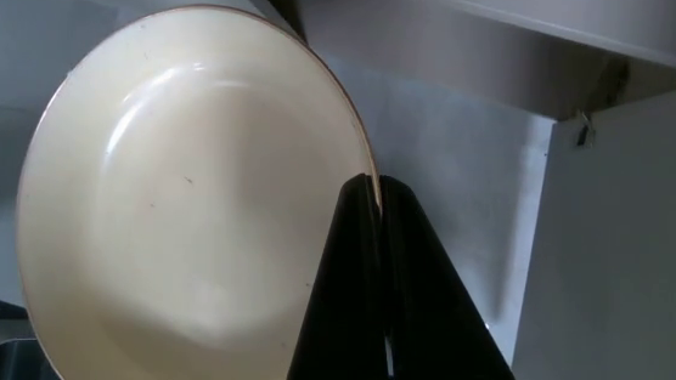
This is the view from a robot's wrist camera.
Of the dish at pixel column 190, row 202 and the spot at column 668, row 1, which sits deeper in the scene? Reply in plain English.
Ranking the dish at pixel column 190, row 202 and the spot at column 668, row 1 by depth, the farther comes out as the spot at column 668, row 1.

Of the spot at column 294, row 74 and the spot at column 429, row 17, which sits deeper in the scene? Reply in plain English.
Ranking the spot at column 294, row 74 and the spot at column 429, row 17 by depth, the farther comes out as the spot at column 429, row 17.

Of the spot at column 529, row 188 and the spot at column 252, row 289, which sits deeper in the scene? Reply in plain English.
Ranking the spot at column 529, row 188 and the spot at column 252, row 289 by depth, the farther comes out as the spot at column 529, row 188.

